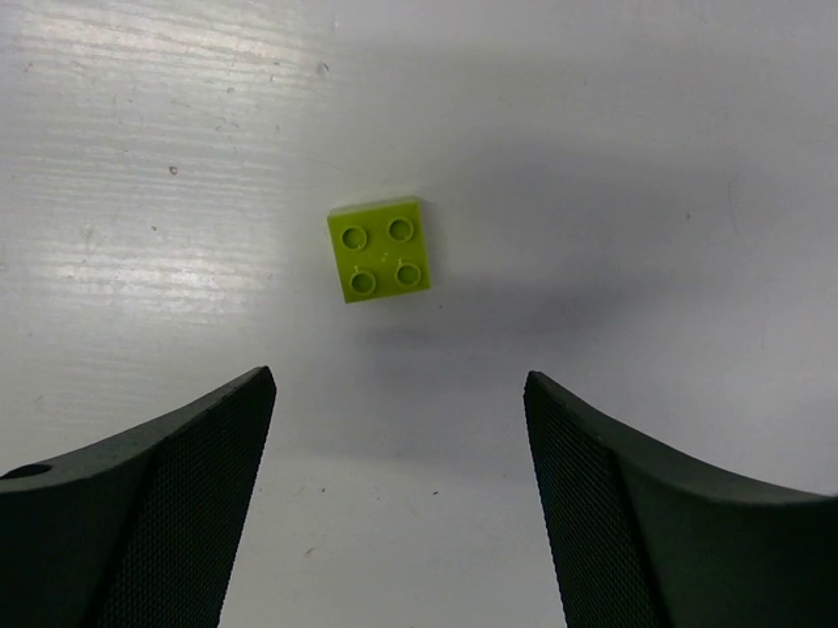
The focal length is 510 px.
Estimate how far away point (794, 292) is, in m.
0.214
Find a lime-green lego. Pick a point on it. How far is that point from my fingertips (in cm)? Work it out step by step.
Where the fingertips would meet: at (396, 378), depth ≈ 14.9 cm
Lime-green lego: at (381, 249), depth ≈ 17.7 cm
Forward = object depth - fingertip depth = 17.7 - 14.9 = 2.8 cm
Right of the fingertips ≈ -0.6 cm
Down from the fingertips ≈ -4.1 cm
Distance = √(forward² + right² + down²) = √(2.8² + (-0.6)² + (-4.1)²) = 5.0 cm
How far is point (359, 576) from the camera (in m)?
0.248
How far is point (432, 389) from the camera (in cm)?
21.6
